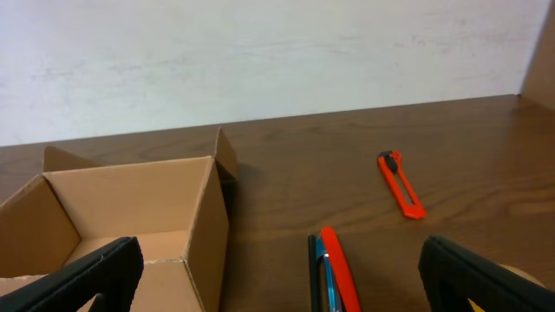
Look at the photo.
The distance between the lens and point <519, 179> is 37 cm.
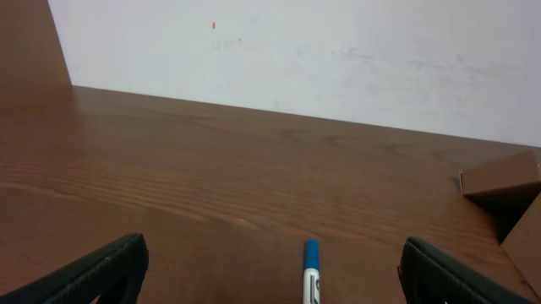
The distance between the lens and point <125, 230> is 30 cm.
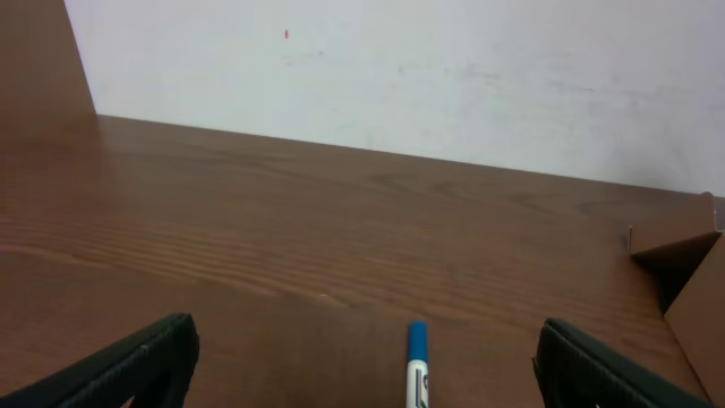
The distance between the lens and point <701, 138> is 54 cm.
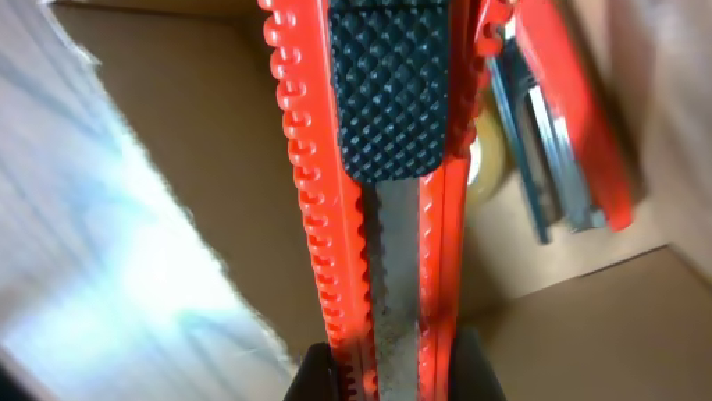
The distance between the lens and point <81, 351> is 31 cm.
